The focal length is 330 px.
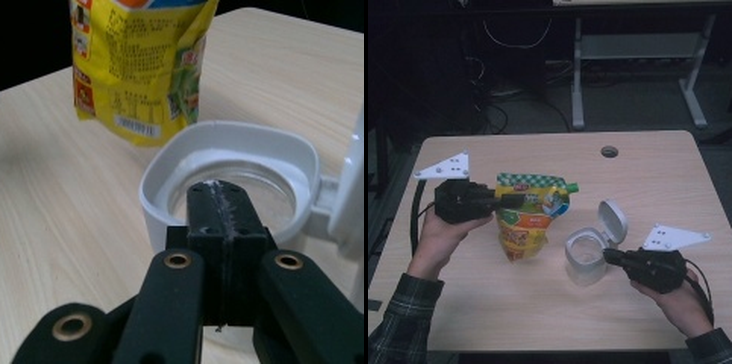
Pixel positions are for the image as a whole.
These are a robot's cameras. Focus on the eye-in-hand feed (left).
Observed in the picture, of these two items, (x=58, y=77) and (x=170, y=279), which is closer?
(x=170, y=279)

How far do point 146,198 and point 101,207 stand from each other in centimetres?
16.1

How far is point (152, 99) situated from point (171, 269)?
183mm

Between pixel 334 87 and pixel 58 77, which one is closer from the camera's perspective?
pixel 334 87

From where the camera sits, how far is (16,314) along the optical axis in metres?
0.221

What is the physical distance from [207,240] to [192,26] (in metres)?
0.171

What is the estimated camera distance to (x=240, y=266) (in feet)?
0.254

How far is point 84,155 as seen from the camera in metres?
0.350

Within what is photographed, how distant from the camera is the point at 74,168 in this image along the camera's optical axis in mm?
334

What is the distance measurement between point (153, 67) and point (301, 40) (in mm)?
382

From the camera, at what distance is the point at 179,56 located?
0.219 meters

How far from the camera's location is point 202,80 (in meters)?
0.445

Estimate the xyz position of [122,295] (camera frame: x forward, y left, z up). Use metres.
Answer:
(0.224, 0.041, -0.077)

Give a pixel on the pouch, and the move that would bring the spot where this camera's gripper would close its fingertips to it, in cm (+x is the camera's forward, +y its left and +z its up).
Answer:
(140, 61), offset (10.4, 3.6, 8.8)

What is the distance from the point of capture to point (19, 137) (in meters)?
0.391

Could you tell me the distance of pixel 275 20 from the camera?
0.585 meters

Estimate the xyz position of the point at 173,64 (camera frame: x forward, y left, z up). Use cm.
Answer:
(22.2, 0.6, 7.9)
